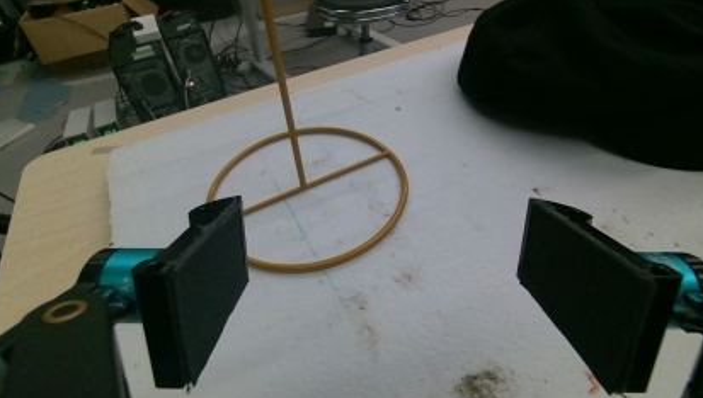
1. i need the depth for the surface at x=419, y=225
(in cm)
It's 26.6 cm away.
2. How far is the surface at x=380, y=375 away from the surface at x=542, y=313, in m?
Somewhere around 0.100 m.
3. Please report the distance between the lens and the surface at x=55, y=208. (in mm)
It's 338 mm away.
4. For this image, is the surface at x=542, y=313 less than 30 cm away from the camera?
yes
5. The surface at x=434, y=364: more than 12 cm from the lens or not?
yes
